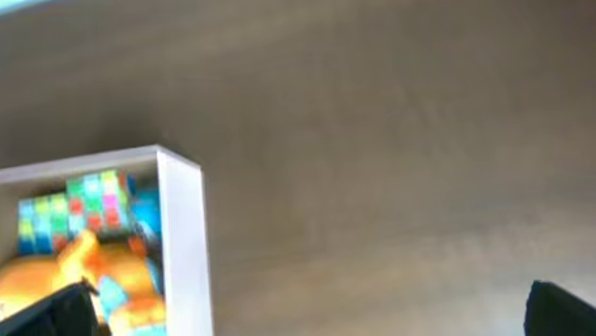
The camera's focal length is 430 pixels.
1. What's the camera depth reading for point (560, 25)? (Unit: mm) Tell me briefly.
Maybe 458 mm.
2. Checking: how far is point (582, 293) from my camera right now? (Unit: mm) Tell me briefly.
409 mm or so.
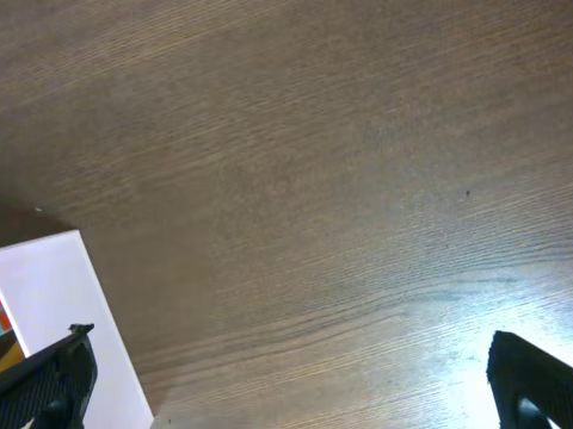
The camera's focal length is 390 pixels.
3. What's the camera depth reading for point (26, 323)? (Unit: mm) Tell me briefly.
Maybe 238 mm.
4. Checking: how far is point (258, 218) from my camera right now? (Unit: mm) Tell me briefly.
326 mm or so.
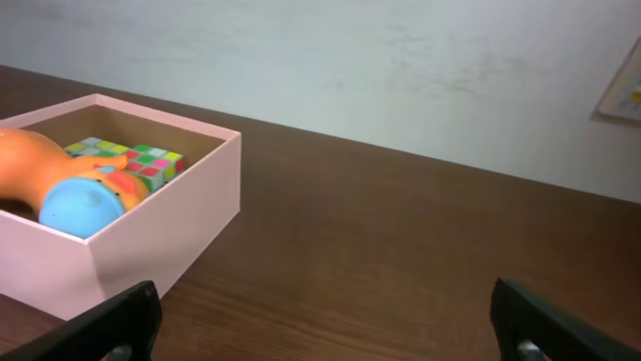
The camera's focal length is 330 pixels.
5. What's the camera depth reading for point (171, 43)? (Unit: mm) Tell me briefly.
Maybe 605 mm.
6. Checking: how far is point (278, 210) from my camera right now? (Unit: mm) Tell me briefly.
407 mm or so.
